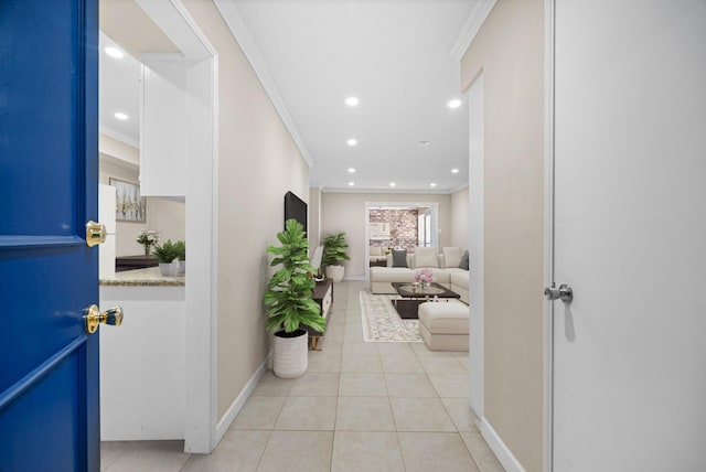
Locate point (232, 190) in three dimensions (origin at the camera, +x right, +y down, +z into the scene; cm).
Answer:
(-79, -30, 194)

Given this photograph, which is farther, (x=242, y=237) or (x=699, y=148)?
(x=242, y=237)

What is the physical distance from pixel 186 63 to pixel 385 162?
4.23m

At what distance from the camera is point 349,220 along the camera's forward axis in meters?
8.66

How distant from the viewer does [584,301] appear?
40.3 inches

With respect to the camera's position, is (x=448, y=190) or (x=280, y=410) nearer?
(x=280, y=410)

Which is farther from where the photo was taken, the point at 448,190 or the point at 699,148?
the point at 448,190

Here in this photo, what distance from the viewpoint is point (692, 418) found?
0.70 meters

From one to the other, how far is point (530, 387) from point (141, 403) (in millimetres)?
2039

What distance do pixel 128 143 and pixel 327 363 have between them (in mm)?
4218

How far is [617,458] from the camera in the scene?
2.91 feet

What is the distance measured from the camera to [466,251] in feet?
23.3

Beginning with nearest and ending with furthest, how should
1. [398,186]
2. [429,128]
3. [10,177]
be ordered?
[10,177]
[429,128]
[398,186]

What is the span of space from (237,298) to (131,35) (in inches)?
63.9

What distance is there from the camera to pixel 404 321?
4281 mm

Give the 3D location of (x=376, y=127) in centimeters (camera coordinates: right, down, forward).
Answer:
(30, -139, 379)

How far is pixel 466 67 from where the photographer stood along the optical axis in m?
2.07

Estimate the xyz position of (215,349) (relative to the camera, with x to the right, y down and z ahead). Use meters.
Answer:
(-0.77, 0.64, 1.66)

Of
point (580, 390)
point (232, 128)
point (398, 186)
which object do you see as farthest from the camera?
point (398, 186)

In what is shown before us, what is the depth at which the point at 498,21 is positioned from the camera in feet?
5.26

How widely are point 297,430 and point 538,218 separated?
70.7 inches

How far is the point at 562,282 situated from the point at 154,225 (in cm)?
596

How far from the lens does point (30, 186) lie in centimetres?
59
